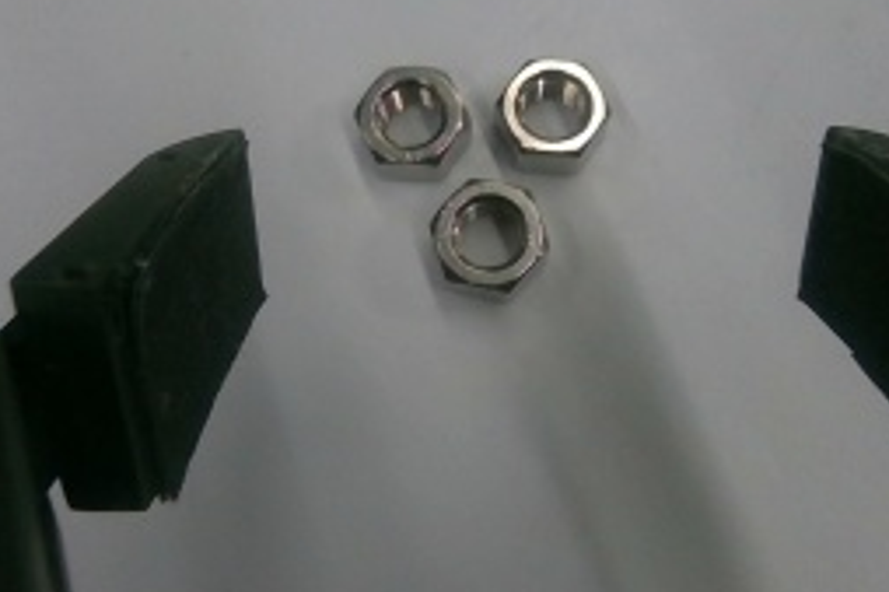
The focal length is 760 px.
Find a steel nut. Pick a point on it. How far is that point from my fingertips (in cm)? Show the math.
Where the fingertips would meet: pixel (538, 240), depth ≈ 11.2 cm
Steel nut: pixel (554, 103), depth ≈ 16.2 cm
Ahead = object depth - fingertip depth = 16.2 - 11.2 = 5.0 cm
Right of the fingertips ≈ 0.7 cm
Down from the fingertips ≈ -2.6 cm
Total distance = √(ahead² + right² + down²) = √(5.0² + 0.7² + (-2.6)²) = 5.7 cm
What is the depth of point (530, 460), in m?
0.141
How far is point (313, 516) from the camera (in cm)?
13.9
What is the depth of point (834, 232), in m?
0.095
